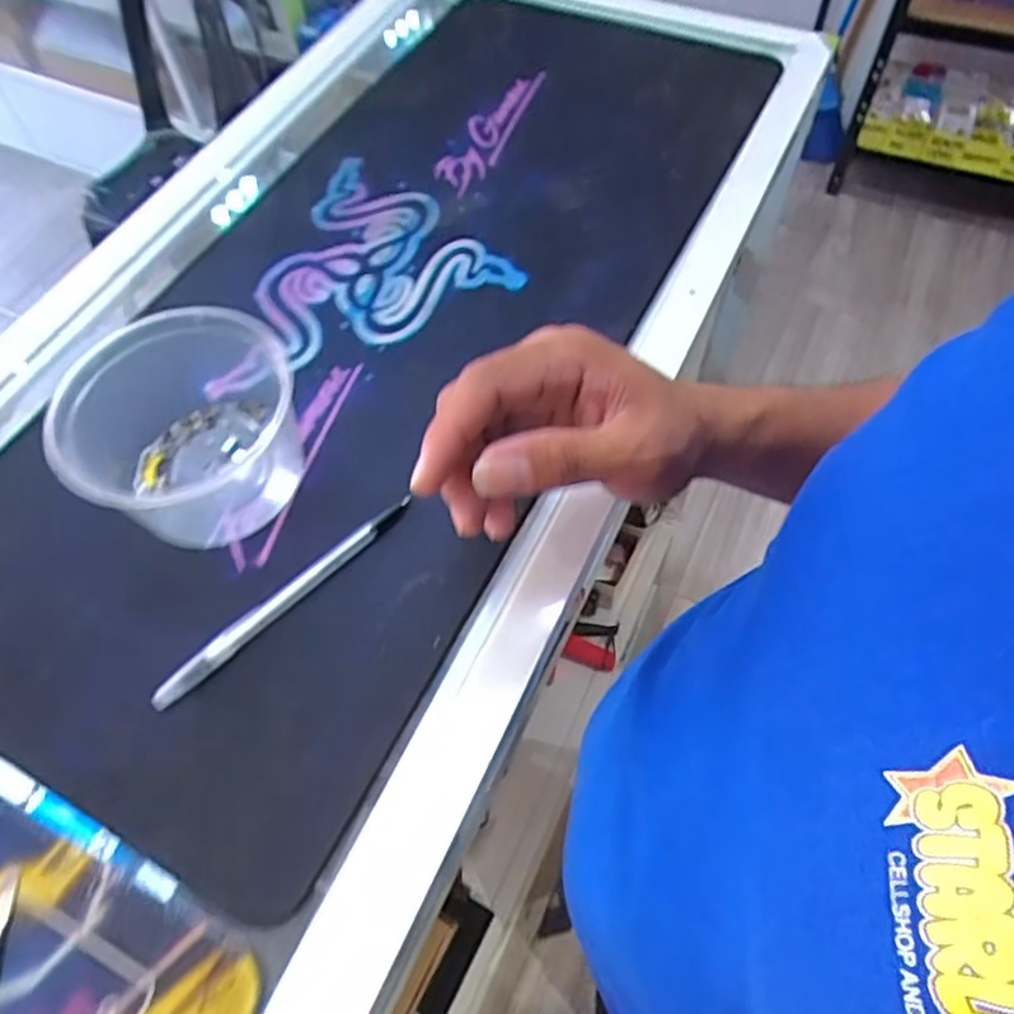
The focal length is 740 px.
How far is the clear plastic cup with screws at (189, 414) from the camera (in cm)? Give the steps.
Edge pixels: (42, 437), (301, 438)
Actual size across the view ≈ 13.6 cm
Size in pixels = sqrt((301 - 42)^2 + (438 - 437)^2) = 259 px
Distance from the camera = focal length * actual size / size in pixels = 740 * 13.6 / 259 = 38.9 cm
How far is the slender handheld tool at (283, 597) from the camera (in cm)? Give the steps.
Edge pixels: (152, 707), (410, 494)
Actual size across the view ≈ 16.8 cm
Size in pixels = sqrt((410 - 152)^2 + (707 - 494)^2) = 335 px
Distance from the camera = focal length * actual size / size in pixels = 740 * 16.8 / 335 = 37.1 cm
